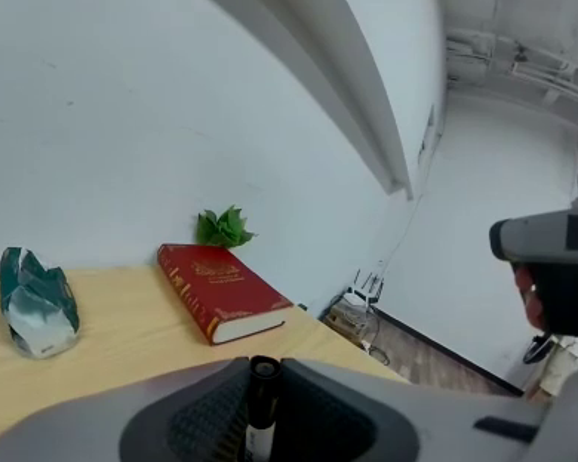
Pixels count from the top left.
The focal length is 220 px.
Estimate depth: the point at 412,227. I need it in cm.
Roughly 263.5 centimeters.
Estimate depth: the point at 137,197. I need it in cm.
Roughly 39.0 centimeters.
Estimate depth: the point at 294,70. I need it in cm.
Roughly 60.7 centimeters.
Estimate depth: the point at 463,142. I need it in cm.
Roughly 245.3 centimeters.
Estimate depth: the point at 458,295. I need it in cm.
Roughly 232.1 centimeters.
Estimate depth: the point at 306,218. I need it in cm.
Roughly 97.7 centimeters.
